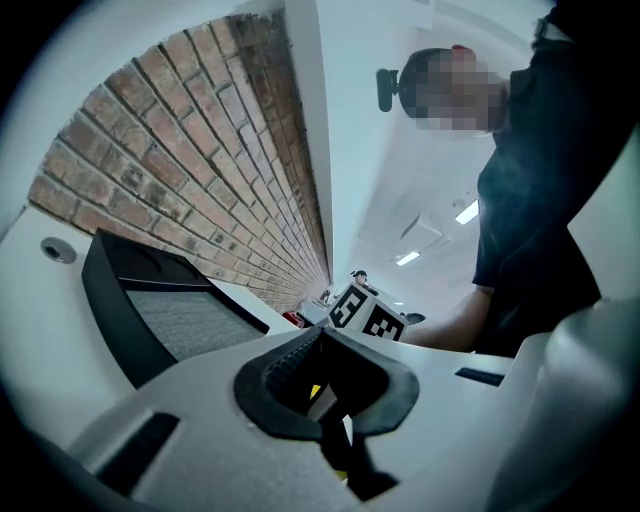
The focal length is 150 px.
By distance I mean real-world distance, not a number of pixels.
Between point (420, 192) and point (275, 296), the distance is 2.7m.
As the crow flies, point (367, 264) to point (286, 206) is 5.4m.
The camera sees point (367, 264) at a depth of 5.7m.
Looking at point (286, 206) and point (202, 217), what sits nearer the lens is point (202, 217).
